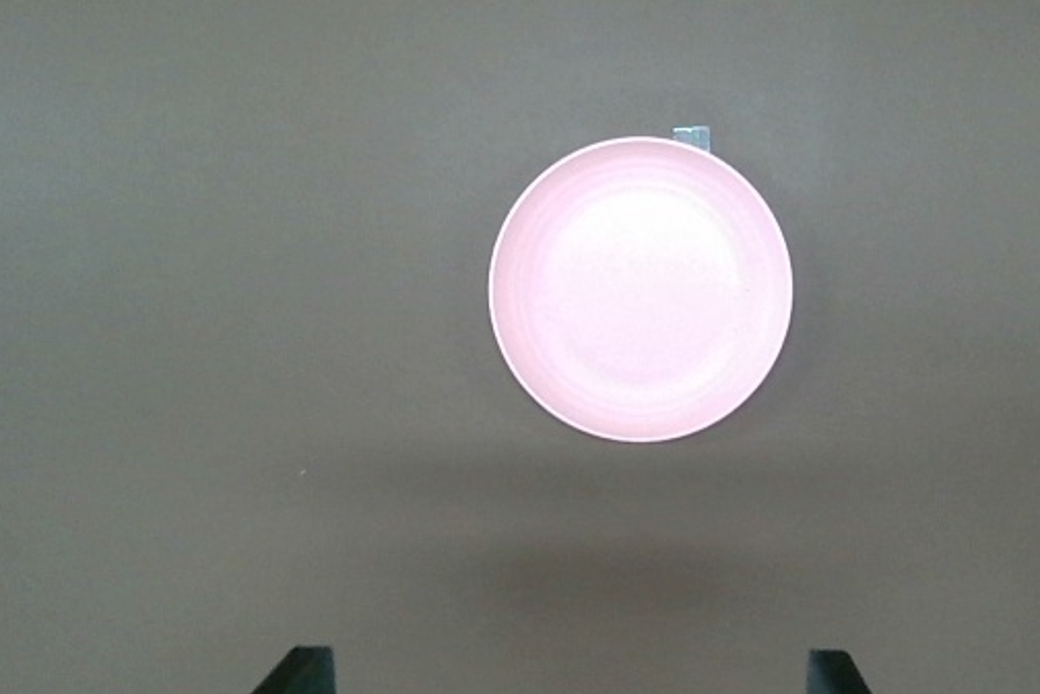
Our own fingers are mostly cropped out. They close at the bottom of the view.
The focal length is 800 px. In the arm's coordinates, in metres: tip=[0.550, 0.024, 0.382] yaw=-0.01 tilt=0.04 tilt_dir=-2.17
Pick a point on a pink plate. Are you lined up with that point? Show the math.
Pink plate: at (638, 292)
Spot straight below the gripper: (620, 389)
Error right in the image ≈ 0.013 m
Error up in the image ≈ 0.065 m
Image right, in the arm's axes = (cos(yaw), sin(yaw)) = (cos(-0.01), sin(-0.01)) = (1.000, -0.010)
Image up, in the arm's axes = (-sin(yaw), cos(yaw)) = (0.010, 1.000)
Move = error right × image right + error up × image up = 0.013 × (1.000, -0.010) + 0.065 × (0.010, 1.000) = (0.014, 0.065) m
Target = tip + move = (0.550, 0.024) + (0.014, 0.065) = (0.564, 0.089) m
Length of the move = √(0.014² + 0.065²) = 0.066 m
Lined up (within 0.02 m)? 0.066 ≥ 0.02, so no
